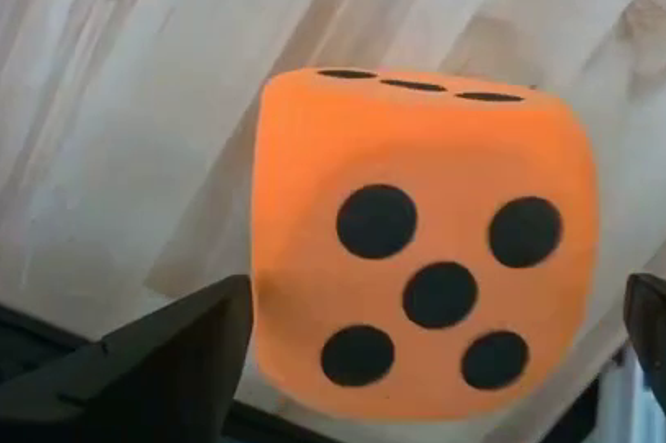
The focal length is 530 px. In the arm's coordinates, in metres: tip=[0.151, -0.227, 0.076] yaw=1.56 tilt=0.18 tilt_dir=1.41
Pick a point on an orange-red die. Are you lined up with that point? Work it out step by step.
Orange-red die: at (424, 193)
Where the gripper would land: (436, 278)
Offset right in the picture ≈ -0.002 m
Offset up in the picture ≈ 0.019 m
Picture right, in the arm's axes = (cos(yaw), sin(yaw)) = (cos(1.56), sin(1.56)) = (0.011, 1.000)
Picture up, in the arm's axes = (-sin(yaw), cos(yaw)) = (-1.000, 0.011)
Move = offset right × picture right + offset up × picture up = -0.002 × (0.011, 1.000) + 0.019 × (-1.000, 0.011) = (-0.019, -0.002) m
Goal = tip + move = (0.151, -0.227) + (-0.019, -0.002) = (0.132, -0.229) m
Distance to move = √((-0.019)² + (-0.002)²) = 0.019 m
Lined up (within 0.02 m)? 0.019 < 0.02, so yes
